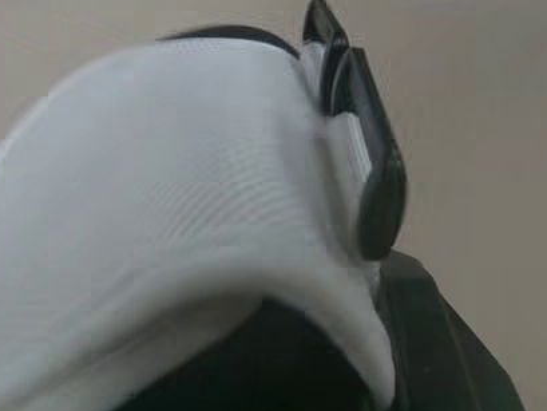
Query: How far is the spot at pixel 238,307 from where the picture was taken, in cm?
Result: ~5.8 centimetres.
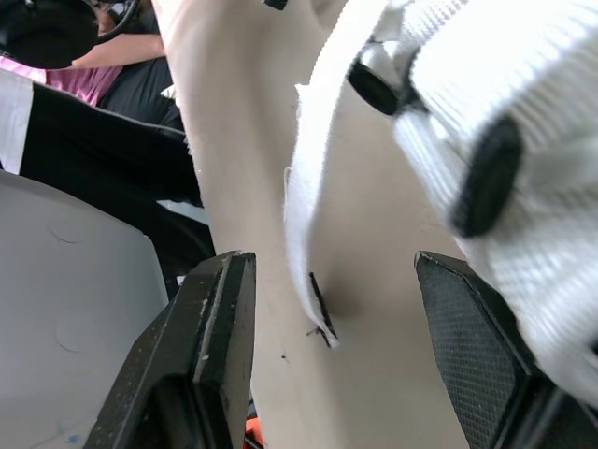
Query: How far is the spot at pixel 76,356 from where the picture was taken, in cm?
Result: ~17.4 centimetres.
